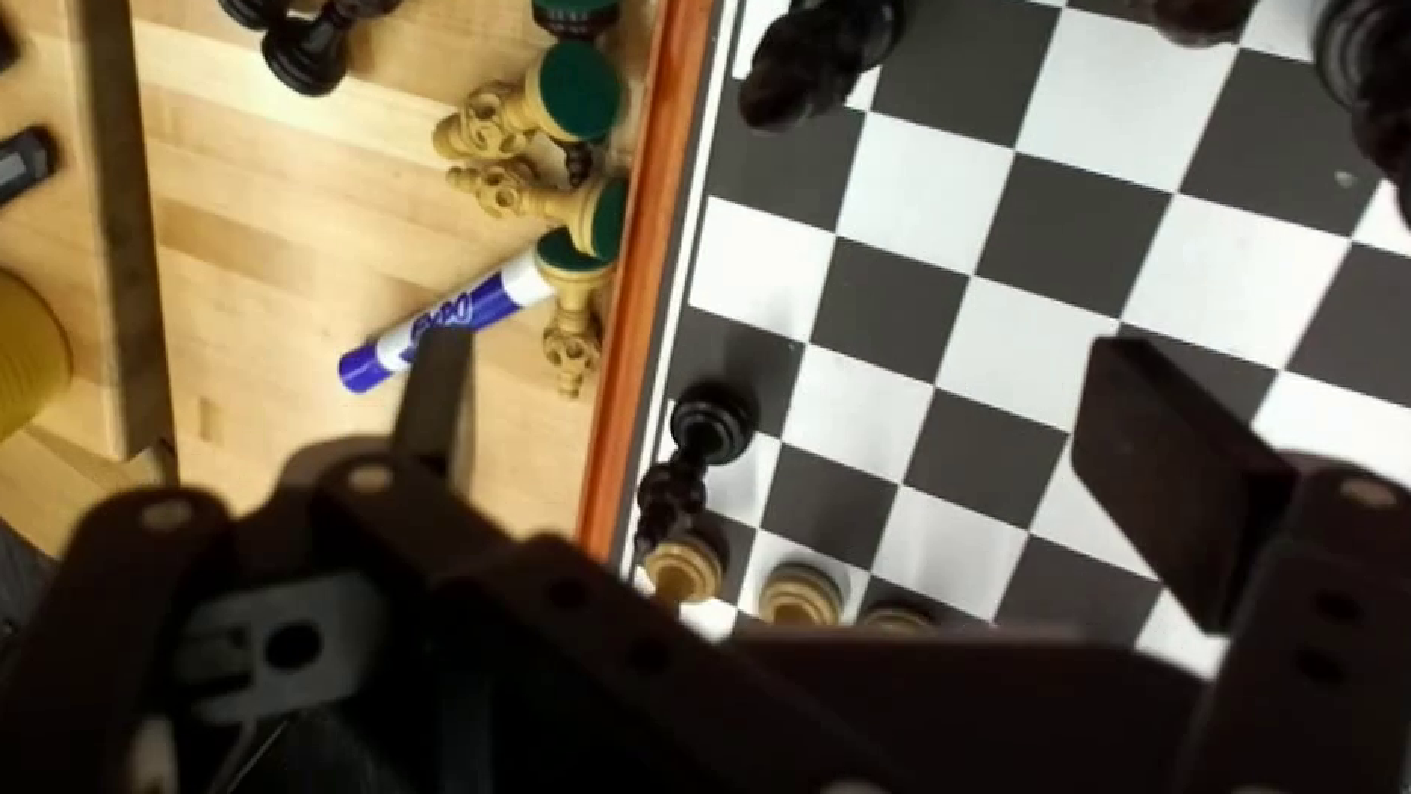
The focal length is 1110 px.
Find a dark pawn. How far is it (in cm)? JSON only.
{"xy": [829, 40], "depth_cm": 24.9}
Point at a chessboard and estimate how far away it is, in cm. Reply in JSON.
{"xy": [1071, 183], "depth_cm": 29.2}
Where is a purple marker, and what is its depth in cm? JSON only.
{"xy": [513, 285], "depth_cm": 38.7}
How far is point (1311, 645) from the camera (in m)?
0.09
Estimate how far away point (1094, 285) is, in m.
0.30
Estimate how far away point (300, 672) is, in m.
0.11
